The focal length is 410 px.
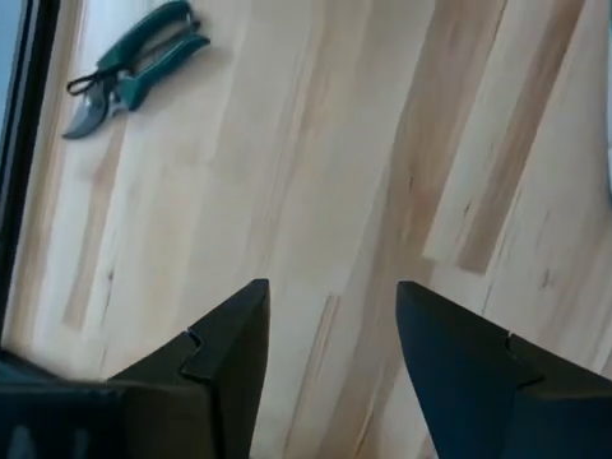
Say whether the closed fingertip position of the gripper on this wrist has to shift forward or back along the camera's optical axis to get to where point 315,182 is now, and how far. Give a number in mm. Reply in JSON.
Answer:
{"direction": "forward", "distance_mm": 209}

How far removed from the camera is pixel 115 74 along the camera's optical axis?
346 millimetres

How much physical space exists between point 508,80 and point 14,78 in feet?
1.351

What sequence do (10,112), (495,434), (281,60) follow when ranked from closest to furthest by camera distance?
(495,434) < (281,60) < (10,112)

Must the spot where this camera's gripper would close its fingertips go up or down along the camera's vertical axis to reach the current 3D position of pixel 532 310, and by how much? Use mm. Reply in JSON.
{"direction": "down", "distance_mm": 35}

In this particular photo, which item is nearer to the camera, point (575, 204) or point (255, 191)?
point (575, 204)

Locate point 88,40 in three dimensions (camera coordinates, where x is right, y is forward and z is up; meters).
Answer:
(-0.196, 0.365, 0.171)

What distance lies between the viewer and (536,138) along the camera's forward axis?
0.278 meters

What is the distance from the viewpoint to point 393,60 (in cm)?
29.9

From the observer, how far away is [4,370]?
39.2 cm

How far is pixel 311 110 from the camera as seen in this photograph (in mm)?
316

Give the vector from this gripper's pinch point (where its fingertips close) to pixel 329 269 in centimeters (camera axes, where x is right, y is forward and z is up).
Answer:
(1.1, 20.9, -1.1)

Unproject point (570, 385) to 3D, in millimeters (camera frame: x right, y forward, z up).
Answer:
(37, 58, -22)

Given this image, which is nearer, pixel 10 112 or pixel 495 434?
pixel 495 434

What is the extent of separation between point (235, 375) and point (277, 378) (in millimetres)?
282

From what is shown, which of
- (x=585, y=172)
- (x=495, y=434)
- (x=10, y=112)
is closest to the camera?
(x=495, y=434)

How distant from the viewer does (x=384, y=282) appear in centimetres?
30.9

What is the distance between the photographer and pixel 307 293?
1.066 feet

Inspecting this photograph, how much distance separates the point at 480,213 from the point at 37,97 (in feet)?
1.306

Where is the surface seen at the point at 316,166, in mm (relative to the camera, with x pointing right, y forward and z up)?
(8, 317, 48)

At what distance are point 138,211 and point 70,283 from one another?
4.11 inches

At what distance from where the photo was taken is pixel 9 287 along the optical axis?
0.403 m

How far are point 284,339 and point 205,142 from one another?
0.572 ft

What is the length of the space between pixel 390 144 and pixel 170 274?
0.699ft

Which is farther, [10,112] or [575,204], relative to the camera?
[10,112]

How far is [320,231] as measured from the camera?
0.319 meters

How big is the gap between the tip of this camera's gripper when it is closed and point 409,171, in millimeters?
211
